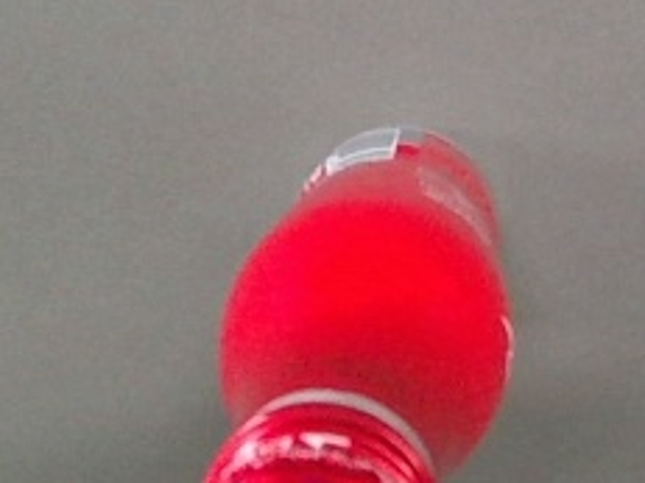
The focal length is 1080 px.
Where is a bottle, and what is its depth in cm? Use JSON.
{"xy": [364, 333], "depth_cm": 15.2}
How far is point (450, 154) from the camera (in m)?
0.279
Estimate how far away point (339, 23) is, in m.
0.288
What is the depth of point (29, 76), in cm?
28.9
